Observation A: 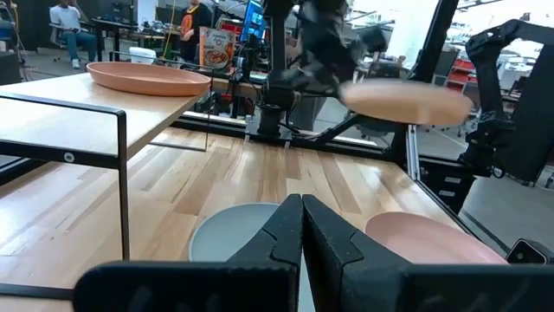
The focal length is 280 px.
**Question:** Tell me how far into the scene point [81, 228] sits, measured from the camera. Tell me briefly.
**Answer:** It's roughly 34.9 cm from the lens.

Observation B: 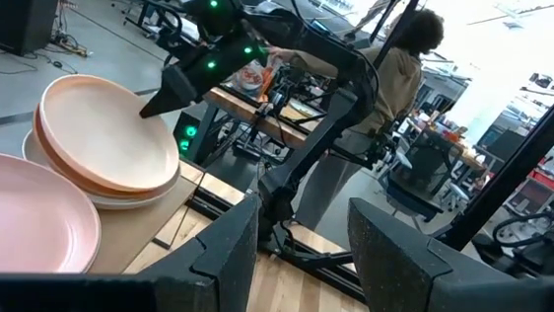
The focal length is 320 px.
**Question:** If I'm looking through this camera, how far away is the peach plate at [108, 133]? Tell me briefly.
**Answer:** 47.3 cm from the camera.

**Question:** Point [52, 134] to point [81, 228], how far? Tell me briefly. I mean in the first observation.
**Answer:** It comes to 15.9 cm.

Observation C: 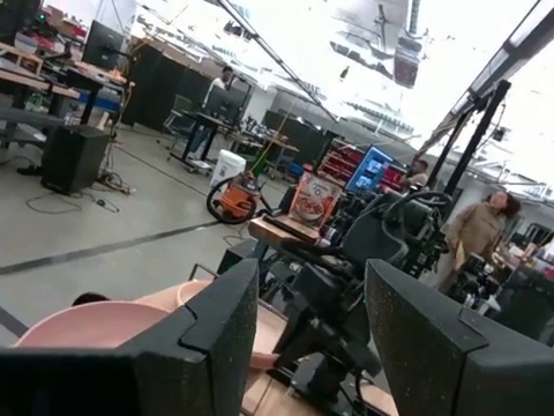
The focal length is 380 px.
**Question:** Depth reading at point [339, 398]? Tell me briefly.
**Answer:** It's 72.0 cm away.

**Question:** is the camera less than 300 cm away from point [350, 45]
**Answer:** No

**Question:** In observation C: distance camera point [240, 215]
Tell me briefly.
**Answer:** Point [240, 215] sits about 449.2 cm away.

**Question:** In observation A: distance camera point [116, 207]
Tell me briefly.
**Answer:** I'd say 40.1 cm.

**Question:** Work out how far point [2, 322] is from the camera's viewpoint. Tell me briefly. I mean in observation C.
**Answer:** 167.7 cm or so.

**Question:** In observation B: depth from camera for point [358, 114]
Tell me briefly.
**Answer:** I'd say 65.1 cm.

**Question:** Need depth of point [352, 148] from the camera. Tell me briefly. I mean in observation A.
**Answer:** 80.1 cm, roughly.

